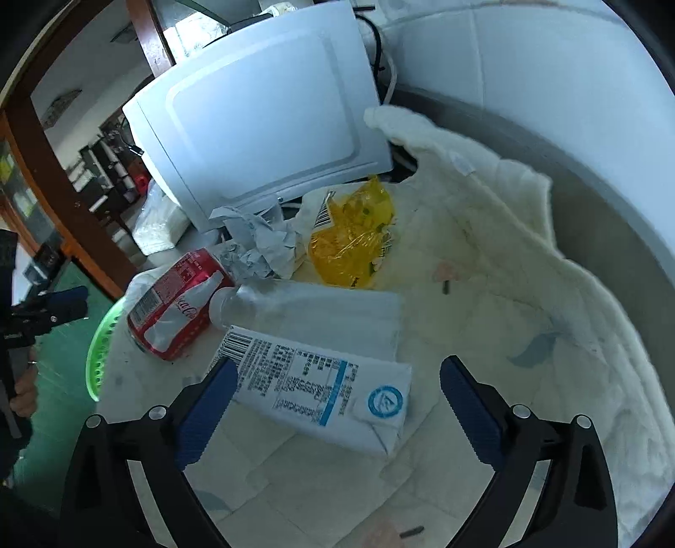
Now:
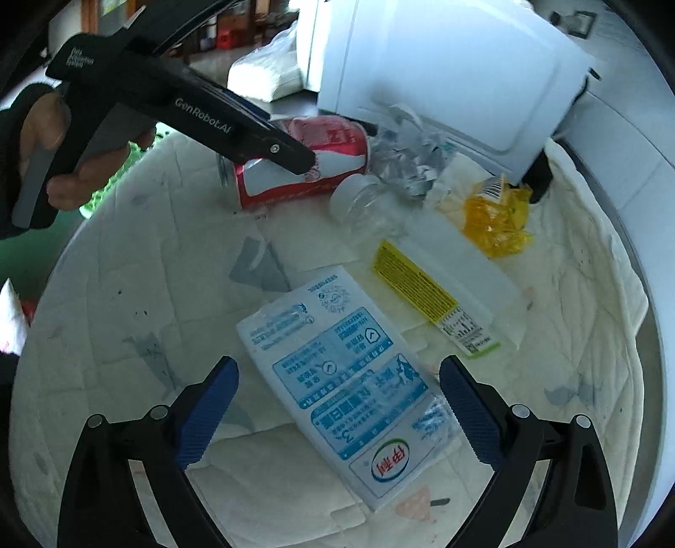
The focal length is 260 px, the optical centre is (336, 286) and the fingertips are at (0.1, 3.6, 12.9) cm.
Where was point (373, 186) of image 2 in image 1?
[230, 292]
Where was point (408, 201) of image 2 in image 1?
[267, 284]
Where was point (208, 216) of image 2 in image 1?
[161, 371]
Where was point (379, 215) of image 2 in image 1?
[248, 314]
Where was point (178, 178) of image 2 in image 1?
[134, 352]
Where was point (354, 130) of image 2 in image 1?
[199, 257]
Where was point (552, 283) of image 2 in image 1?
[465, 236]
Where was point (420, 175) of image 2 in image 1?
[248, 263]
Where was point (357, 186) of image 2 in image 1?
[219, 301]
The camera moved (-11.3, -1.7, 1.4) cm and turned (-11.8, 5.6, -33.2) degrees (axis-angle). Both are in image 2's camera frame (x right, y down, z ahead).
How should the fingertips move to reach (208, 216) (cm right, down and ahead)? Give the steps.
Same point in image 1: (161, 371)
Lens distortion: too large to triangulate
Estimated depth ≈ 18.7 cm
Right of the camera ≈ -10.4 cm
Down from the camera ≈ -5.7 cm
From the fingertips = (right, down, depth) - fingertips = (-10.4, -5.7, 18.7) - (0.1, 3.6, 12.9) = (-10.5, -9.3, 5.8) cm
Between the fingers? no
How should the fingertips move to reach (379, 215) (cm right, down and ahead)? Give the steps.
Same point in image 1: (248, 314)
Lens distortion: small
Corrected for the turn = (248, 314) rotated by (11.8, -5.6, 33.2) degrees = (232, 200)
Disparity in x = 232 - 379 = -147 px
Pixels from centre = 232 - 336 = -104 px
Depth = (focal length * move right - pixels from centre * move ahead) / disparity = (260 * (-11.3) - (-104) * 1.4) / (-147) = (-2938 - (-145.6)) / (-147) = -2792.4 / (-147) = 19.0 cm
Right of the camera ≈ 3.3 cm
Down from the camera ≈ -5.4 cm
From the fingertips = (right, down, depth) - fingertips = (3.3, -5.4, 19.0) - (0.1, 3.6, 12.9) = (3.2, -9.0, 6.1) cm
Between the fingers? no
